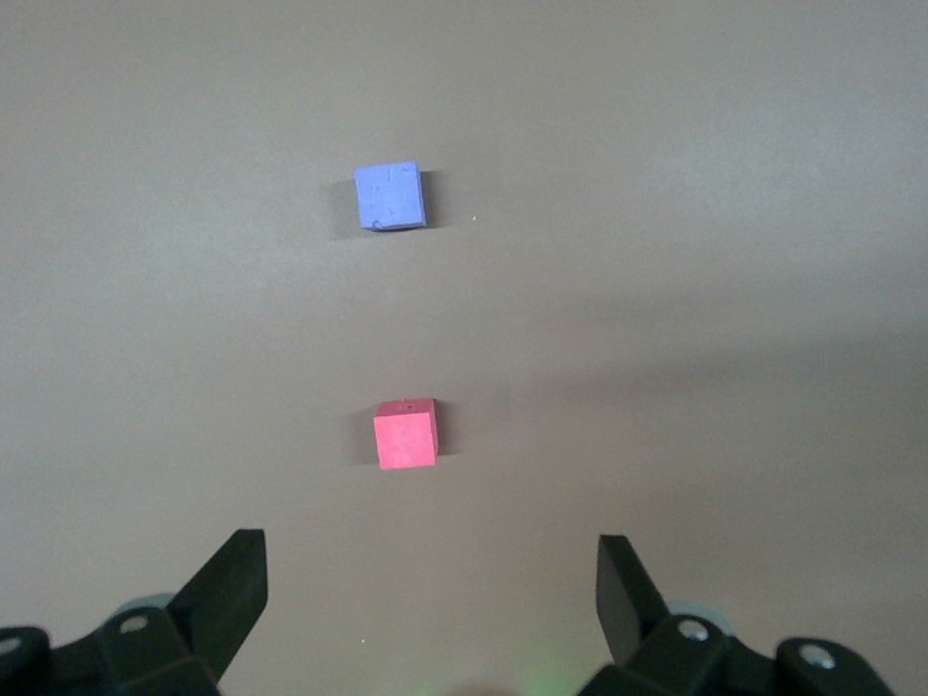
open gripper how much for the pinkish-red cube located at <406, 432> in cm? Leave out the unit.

6.9

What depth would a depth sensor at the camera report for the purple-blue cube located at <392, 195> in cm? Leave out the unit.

55.2

